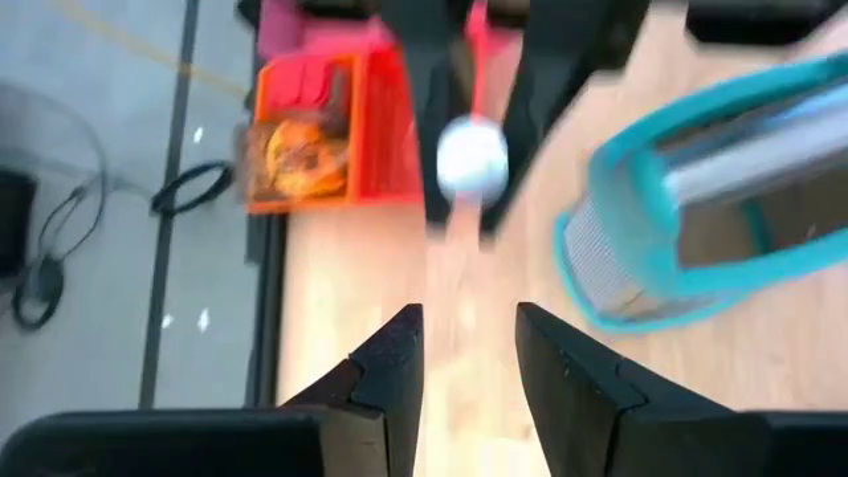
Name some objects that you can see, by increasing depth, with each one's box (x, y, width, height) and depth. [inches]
teal basket: [554, 54, 294, 279], 12.8 in
black cable: [0, 81, 235, 250], 69.3 in
black box: [0, 168, 36, 110], 72.3 in

